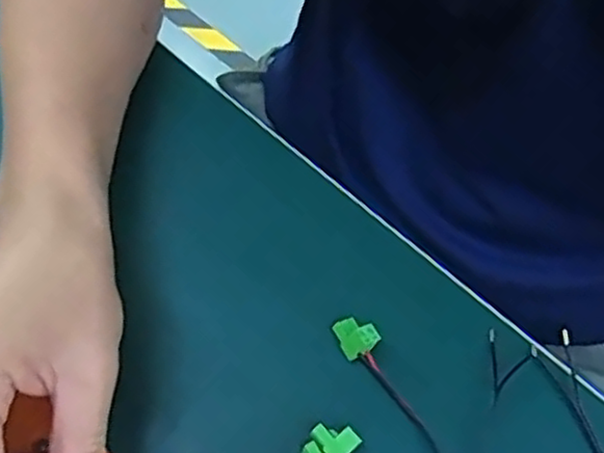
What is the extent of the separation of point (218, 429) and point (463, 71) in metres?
0.196

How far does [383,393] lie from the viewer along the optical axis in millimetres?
329

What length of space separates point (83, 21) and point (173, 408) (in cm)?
19.4

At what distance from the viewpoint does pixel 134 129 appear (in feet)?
1.202

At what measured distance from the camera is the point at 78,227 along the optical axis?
0.291m

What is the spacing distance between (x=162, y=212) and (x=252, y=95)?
22.1cm

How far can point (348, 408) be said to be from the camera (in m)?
0.325

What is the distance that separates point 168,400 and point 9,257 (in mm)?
101

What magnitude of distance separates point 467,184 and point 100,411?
223mm

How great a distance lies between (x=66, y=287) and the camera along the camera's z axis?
0.273 m

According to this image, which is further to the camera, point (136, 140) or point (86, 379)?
point (136, 140)

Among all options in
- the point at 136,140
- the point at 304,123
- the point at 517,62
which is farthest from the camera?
the point at 304,123

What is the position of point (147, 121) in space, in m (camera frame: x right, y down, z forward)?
(-0.081, -0.055, 0.373)

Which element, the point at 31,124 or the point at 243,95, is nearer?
the point at 31,124

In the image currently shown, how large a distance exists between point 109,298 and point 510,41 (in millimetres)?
192

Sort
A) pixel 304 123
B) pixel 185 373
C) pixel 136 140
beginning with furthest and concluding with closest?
pixel 304 123 > pixel 136 140 > pixel 185 373

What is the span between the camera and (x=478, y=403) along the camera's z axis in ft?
1.079

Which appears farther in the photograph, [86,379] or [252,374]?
[252,374]

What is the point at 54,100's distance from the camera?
32.6 cm

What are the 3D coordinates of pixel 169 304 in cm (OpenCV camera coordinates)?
(-6.3, 3.7, 33.7)

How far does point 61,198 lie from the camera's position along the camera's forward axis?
29.4 cm

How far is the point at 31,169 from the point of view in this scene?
30.7cm

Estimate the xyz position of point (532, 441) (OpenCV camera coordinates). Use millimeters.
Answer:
(103, 96, 326)
